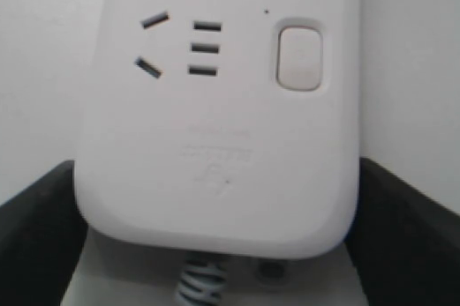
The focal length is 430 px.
Estimate how much forward motion is left before the fingertips come level with the switch near (298,72). [cm] Use a full sentence.
The forward offset of the switch near (298,72) from the gripper's fingertips along the tool axis is 0.8 centimeters.

Where does the power strip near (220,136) sit relative to the end effector, in its frame, along all three axes, in cm? Use a full sentence.
The three-part move needed to put the fingertips on the power strip is 0.0 centimeters to the right, 2.4 centimeters up and 0.4 centimeters back.

The switch near (298,72) — how much sideways and how much up or down to line up, in cm? Use a full sentence.
Lining the jaws up with the switch near (298,72) requires a translation of 2.1 centimeters to the right and 3.7 centimeters up.

